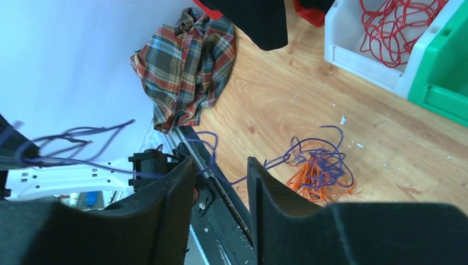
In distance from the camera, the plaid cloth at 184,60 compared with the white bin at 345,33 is farther.
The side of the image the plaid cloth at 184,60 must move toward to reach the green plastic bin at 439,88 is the right.
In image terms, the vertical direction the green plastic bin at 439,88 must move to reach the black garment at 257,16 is up.
